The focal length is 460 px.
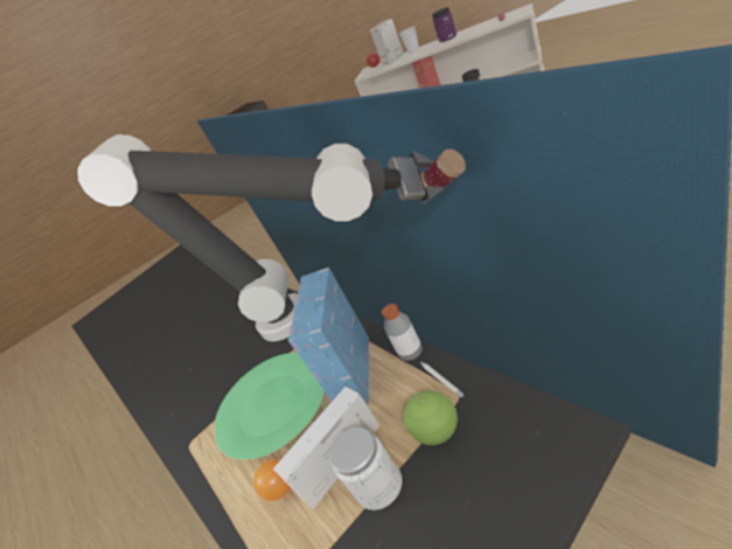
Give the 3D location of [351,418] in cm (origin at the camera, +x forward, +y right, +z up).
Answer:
(76.4, -2.3, -23.8)

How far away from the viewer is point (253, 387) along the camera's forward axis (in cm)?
102.1

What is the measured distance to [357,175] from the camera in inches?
31.52

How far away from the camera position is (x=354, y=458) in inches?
25.61

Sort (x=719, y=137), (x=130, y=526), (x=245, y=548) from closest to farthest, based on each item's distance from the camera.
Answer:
(x=719, y=137) < (x=245, y=548) < (x=130, y=526)

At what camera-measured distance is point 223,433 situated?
937 mm

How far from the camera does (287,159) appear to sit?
85.5cm

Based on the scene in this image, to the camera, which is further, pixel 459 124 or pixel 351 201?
pixel 459 124

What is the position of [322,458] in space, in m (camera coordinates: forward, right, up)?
(0.735, -0.069, -0.292)

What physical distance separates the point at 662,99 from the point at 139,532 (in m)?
2.03

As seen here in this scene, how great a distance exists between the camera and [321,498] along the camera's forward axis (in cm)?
74.9

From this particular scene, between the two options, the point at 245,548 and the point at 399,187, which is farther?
the point at 399,187

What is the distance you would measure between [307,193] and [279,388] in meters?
0.42

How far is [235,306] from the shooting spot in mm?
1345

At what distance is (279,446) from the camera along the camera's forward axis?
0.85 meters

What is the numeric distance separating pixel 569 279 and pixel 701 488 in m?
0.62

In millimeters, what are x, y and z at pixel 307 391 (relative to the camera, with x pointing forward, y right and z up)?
(941, -119, -238)

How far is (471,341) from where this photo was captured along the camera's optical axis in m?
1.55

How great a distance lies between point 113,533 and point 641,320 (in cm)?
193.0

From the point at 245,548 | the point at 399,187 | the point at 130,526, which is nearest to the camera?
the point at 245,548

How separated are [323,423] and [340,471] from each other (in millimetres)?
111

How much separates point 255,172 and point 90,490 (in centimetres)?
186.8

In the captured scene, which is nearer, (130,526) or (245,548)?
(245,548)
